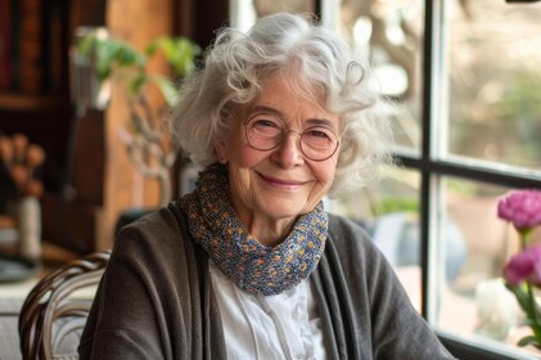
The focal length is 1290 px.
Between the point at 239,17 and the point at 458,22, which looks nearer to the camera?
the point at 458,22

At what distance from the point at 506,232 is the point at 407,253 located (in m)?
0.24

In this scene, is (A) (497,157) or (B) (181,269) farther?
(A) (497,157)

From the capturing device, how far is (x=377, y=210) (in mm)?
3070

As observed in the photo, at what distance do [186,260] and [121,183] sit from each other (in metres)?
1.42

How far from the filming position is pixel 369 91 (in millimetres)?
2082

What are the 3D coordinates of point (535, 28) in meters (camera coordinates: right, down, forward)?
(0.57, -0.32, 2.78)

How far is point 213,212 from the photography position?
6.69ft

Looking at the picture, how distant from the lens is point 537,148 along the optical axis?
326cm

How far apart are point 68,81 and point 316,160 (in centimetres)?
183

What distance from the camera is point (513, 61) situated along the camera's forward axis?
3.06 meters

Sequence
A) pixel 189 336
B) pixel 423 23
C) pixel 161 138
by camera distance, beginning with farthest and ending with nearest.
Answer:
pixel 161 138, pixel 423 23, pixel 189 336

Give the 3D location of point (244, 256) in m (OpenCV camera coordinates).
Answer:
(-0.04, 0.12, 2.02)

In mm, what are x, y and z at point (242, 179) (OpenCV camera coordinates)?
(-45, -1, 2044)

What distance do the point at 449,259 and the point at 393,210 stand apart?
0.77 ft

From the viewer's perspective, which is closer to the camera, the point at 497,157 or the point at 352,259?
the point at 352,259

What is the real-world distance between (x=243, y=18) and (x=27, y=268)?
0.85 meters

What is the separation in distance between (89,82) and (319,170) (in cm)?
135

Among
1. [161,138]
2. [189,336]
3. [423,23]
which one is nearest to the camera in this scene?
[189,336]

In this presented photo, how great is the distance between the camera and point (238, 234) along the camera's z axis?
2.02 m

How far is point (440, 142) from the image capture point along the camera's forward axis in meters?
2.69

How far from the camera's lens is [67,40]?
145 inches

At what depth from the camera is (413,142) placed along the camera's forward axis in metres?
2.91
